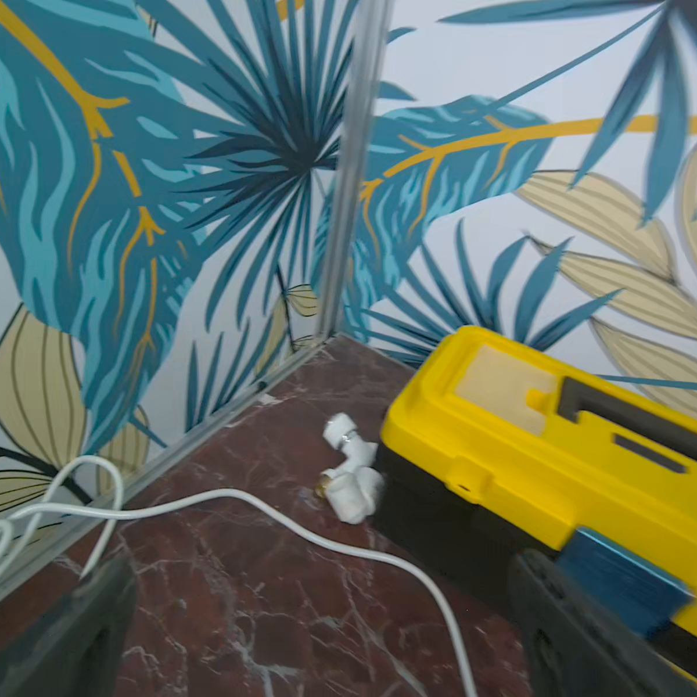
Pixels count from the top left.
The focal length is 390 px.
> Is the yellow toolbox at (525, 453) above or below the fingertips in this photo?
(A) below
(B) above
B
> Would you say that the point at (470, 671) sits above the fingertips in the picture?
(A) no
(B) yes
A
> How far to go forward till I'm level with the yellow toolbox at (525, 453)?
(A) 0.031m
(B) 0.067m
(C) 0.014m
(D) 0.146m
D
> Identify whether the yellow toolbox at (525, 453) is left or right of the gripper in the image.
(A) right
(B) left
A
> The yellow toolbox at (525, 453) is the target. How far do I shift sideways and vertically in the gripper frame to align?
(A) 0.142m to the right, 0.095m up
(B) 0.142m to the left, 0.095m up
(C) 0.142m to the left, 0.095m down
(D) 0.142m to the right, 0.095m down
D
